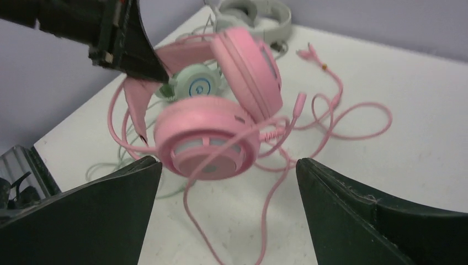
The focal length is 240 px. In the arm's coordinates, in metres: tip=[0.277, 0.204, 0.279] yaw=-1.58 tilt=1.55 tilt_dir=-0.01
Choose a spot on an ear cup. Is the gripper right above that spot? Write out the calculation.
Ear cup: at (198, 122)
Going straight down, the gripper lands at: (272, 255)
Gap right in the image: about -0.027 m
Gap up in the image: about 0.050 m
Image right, in the arm's axes = (cos(yaw), sin(yaw)) = (cos(-1.58), sin(-1.58)) = (-0.009, -1.000)
Image up, in the arm's axes = (-sin(yaw), cos(yaw)) = (1.000, -0.009)
Move = gap right * image right + gap up * image up = -0.027 * (-0.009, -1.000) + 0.050 * (1.000, -0.009) = (0.050, 0.027) m
New position = tip + move = (0.277, 0.204) + (0.050, 0.027) = (0.327, 0.231) m
Length of the move = sqrt(0.050^2 + 0.027^2) = 0.057 m
Lined up (within 0.02 m)? 0.057 >= 0.02, so no
